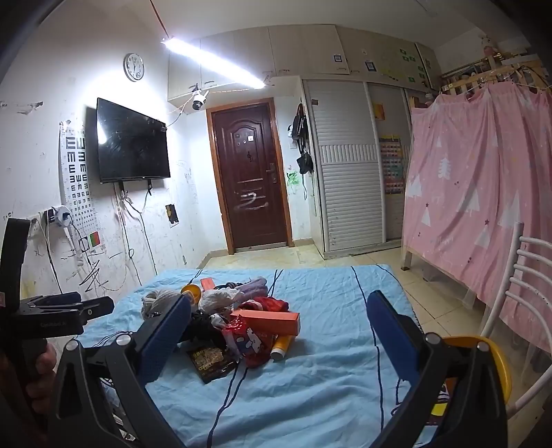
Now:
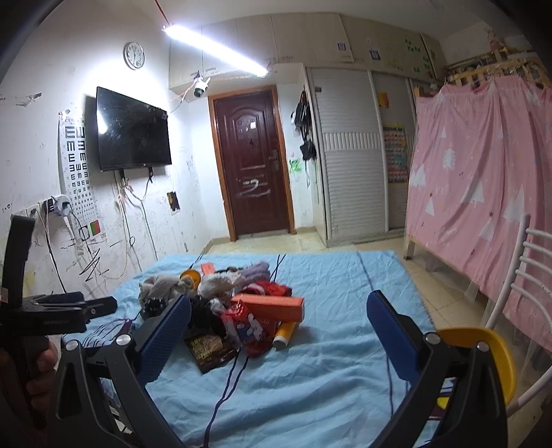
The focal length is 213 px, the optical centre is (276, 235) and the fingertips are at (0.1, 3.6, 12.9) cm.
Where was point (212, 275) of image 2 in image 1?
[212, 291]
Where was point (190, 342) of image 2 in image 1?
[192, 354]
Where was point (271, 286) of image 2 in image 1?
[269, 301]
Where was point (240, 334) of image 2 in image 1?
[240, 346]
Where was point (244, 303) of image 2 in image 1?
[243, 318]
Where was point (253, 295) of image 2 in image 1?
[251, 310]
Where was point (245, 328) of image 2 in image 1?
[244, 341]
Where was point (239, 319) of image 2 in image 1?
[239, 332]
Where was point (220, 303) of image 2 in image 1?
[220, 318]
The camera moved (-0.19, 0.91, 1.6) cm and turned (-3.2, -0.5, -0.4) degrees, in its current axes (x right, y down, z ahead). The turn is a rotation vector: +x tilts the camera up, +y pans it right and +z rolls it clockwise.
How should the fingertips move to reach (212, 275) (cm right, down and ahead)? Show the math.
Match in image 1: (212, 291)
Lens distortion: small
Corrected for the turn = (212, 291) rotated by (3.2, 0.5, 0.4) degrees = (214, 278)
Shift in y = 278 - 275 = 3 px, too small to triangulate
Depth by eye ≈ 29.4 cm
Right of the camera ≈ -9.4 cm
Down from the camera ≈ 5.9 cm
From the fingertips = (right, down, depth) - fingertips = (-9.4, 5.9, 29.4) - (0.1, 3.6, 12.9) = (-9.5, 2.3, 16.5) cm
Between the fingers? no
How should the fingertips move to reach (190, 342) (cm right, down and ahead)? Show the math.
Match in image 1: (192, 354)
Lens distortion: too large to triangulate
Depth by eye ≈ 22.0 cm
Right of the camera ≈ -10.6 cm
Down from the camera ≈ 13.1 cm
From the fingertips = (right, down, depth) - fingertips = (-10.6, 13.1, 22.0) - (0.1, 3.6, 12.9) = (-10.7, 9.5, 9.1) cm
Between the fingers? no
